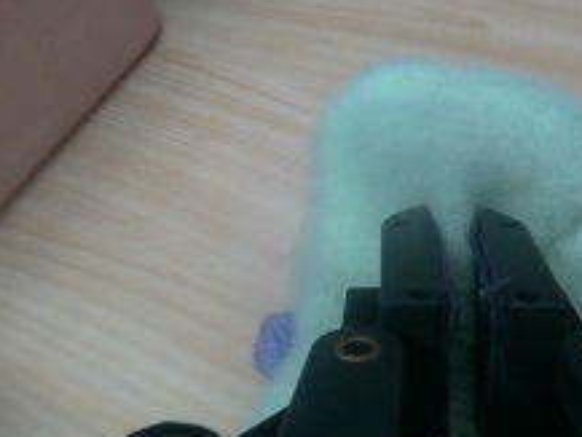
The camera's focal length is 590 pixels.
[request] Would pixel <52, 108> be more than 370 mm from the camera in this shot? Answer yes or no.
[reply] no
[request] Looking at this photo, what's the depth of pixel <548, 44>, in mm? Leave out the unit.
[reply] 227
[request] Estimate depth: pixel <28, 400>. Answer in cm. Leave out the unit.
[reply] 21
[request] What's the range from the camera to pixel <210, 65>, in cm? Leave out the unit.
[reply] 28
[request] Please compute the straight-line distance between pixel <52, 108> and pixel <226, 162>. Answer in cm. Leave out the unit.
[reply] 8
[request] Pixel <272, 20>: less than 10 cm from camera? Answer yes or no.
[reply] no
